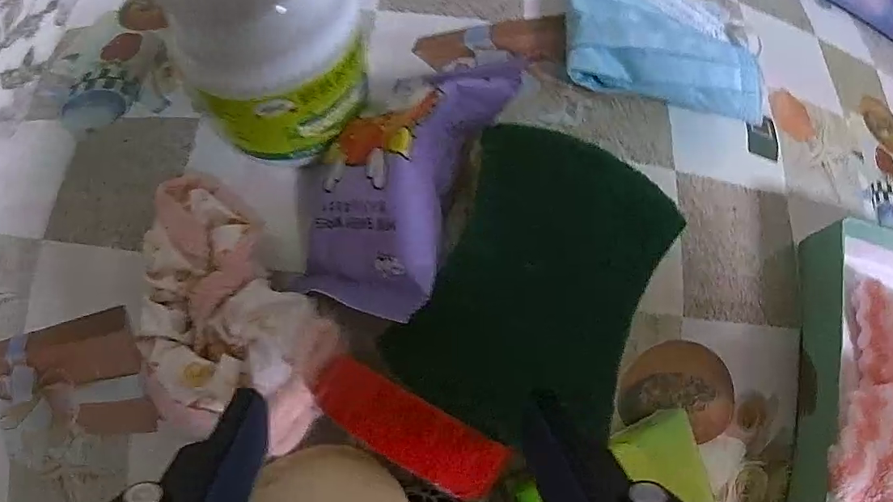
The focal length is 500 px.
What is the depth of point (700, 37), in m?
0.16
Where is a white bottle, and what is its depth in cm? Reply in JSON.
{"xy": [264, 15], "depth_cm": 10.6}
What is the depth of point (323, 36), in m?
0.12
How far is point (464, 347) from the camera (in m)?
0.14
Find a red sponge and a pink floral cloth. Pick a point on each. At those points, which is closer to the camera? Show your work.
Red sponge: pixel (417, 436), depth ≈ 10.9 cm
Pink floral cloth: pixel (207, 282), depth ≈ 14.7 cm
Compare the depths: 10.9 < 14.7
Closer: red sponge
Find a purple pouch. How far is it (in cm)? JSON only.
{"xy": [385, 217], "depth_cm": 13.4}
